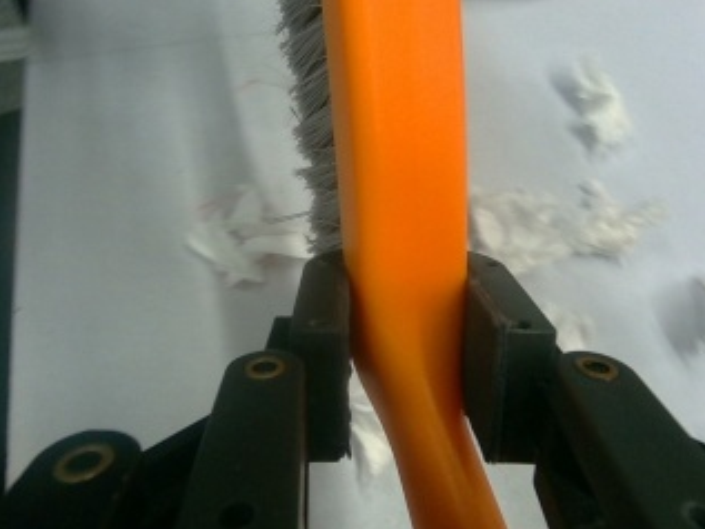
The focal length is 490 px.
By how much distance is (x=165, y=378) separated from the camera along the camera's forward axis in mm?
200

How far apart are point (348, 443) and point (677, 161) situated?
0.889 ft

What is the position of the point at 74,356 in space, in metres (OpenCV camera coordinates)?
(-0.116, 0.039, 0.202)

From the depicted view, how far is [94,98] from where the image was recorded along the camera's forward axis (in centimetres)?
26.0

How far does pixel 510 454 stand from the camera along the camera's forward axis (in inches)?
3.10

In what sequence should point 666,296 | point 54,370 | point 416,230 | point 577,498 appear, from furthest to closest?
point 666,296, point 54,370, point 416,230, point 577,498

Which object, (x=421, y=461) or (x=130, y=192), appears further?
(x=130, y=192)

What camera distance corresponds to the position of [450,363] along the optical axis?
92 millimetres

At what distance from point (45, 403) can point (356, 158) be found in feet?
0.59

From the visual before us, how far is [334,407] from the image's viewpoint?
7.7 centimetres

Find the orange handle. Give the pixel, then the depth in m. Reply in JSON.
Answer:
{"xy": [403, 165], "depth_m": 0.085}

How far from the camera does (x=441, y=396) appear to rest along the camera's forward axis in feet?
0.30

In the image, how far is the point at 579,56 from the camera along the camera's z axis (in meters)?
0.29

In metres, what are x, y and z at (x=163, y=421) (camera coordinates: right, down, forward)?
(-0.075, 0.063, 0.193)

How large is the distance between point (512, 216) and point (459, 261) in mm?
144

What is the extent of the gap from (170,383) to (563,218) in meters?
0.19

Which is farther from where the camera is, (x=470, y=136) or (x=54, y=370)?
(x=470, y=136)

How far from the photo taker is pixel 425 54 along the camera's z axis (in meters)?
0.08
